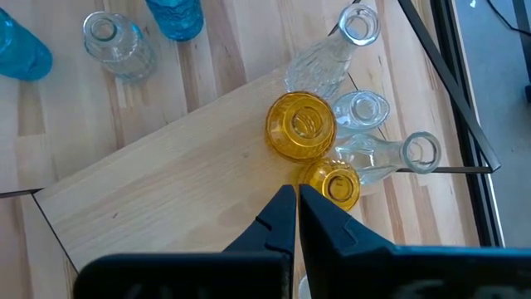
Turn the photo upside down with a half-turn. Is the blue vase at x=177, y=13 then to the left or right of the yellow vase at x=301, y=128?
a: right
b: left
a
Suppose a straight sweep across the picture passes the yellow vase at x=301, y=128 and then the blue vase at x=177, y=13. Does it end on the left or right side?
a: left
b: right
a
